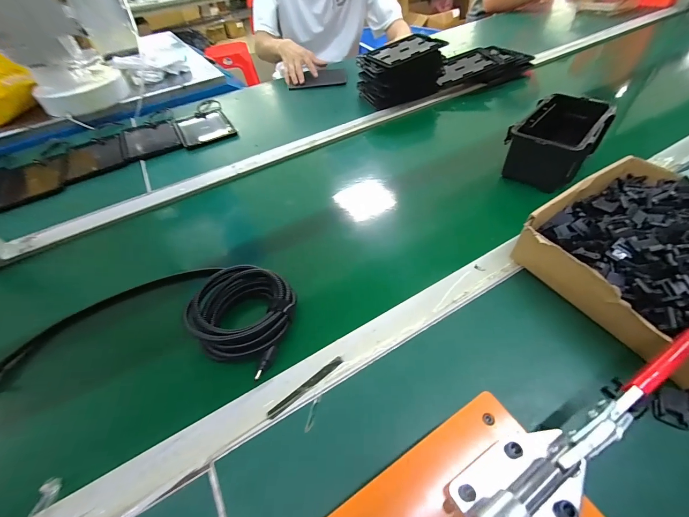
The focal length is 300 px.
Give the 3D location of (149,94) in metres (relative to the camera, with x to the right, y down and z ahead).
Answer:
(-0.516, -0.433, 0.795)

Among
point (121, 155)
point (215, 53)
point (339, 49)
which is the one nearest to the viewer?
point (121, 155)

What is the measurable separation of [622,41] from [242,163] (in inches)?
54.29

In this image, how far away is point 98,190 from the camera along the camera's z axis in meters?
0.568

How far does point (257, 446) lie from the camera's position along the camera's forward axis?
0.911ft

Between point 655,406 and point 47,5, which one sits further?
point 47,5

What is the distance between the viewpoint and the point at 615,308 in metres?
0.290

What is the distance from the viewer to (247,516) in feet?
0.814

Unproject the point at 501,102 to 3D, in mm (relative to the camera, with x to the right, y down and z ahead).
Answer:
(402, -401, 771)

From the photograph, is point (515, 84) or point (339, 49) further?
point (339, 49)

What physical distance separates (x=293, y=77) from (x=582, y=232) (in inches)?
30.57

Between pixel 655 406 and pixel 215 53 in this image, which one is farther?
pixel 215 53

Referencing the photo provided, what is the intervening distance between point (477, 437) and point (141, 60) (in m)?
1.107

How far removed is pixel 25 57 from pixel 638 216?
1174mm

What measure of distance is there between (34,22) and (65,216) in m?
0.519

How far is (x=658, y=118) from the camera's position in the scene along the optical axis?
3.507 ft

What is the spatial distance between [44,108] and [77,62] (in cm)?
15.1

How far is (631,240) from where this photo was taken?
0.310 metres

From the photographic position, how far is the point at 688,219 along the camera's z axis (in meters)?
0.316

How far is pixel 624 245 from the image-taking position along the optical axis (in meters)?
0.309

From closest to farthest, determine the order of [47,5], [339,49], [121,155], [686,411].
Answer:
1. [686,411]
2. [121,155]
3. [47,5]
4. [339,49]

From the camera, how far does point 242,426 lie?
29.4 cm

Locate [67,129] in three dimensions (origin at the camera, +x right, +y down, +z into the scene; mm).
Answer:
(-654, -305, 710)
